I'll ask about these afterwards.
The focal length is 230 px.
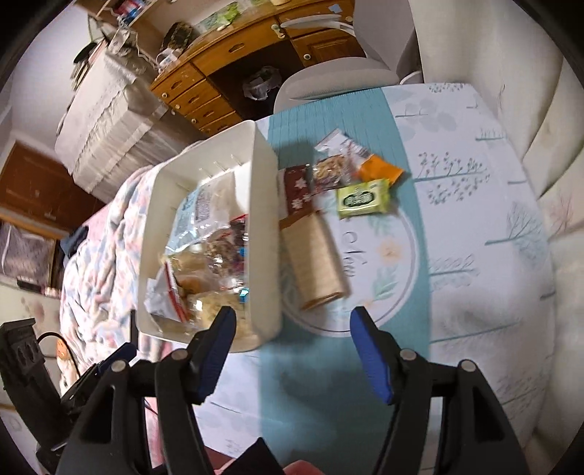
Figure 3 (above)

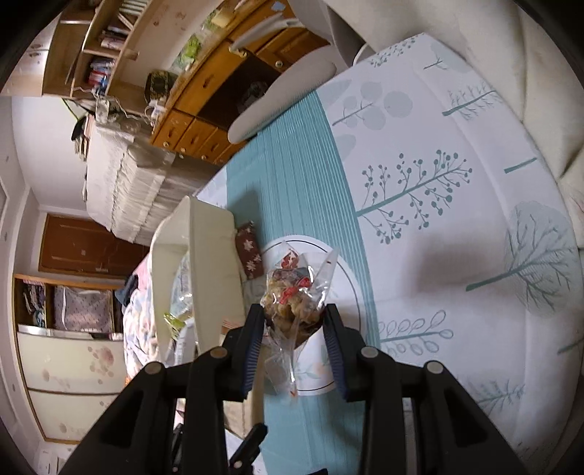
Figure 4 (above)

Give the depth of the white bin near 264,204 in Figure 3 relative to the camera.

282 mm

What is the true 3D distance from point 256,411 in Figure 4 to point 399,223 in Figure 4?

215 mm

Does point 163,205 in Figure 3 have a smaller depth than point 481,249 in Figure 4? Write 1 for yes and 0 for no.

0

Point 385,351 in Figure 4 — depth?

184 mm

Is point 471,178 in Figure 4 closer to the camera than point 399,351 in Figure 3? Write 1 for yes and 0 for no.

0

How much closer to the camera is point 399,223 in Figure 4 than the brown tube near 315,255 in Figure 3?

90 mm

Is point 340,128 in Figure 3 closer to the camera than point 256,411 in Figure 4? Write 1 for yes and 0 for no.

0

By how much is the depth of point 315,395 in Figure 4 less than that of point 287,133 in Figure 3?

137 mm

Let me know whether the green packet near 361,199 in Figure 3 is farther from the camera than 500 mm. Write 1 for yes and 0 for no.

0

